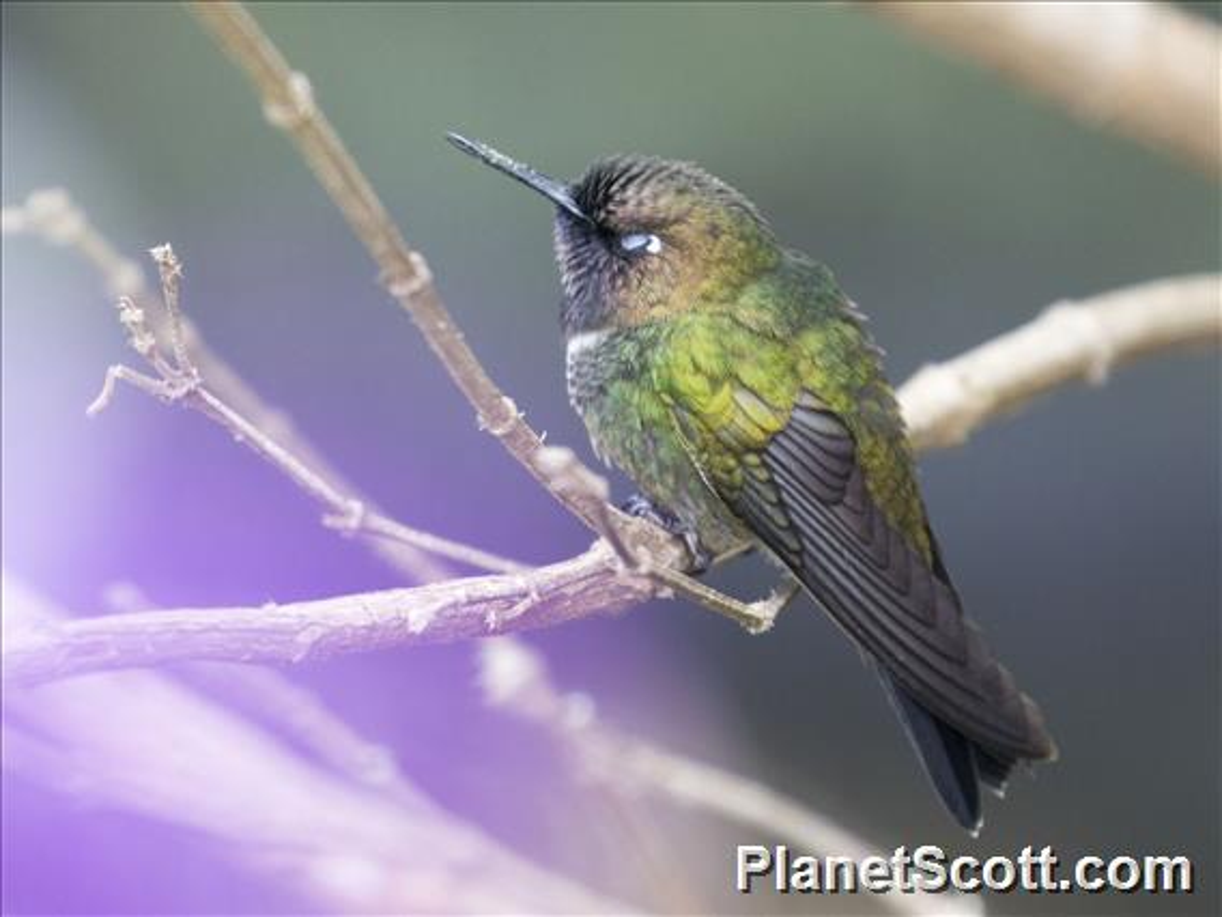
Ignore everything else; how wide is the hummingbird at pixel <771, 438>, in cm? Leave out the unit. 2.7
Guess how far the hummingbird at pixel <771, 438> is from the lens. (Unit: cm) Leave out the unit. 25.0
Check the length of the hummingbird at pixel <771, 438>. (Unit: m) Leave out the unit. 0.083
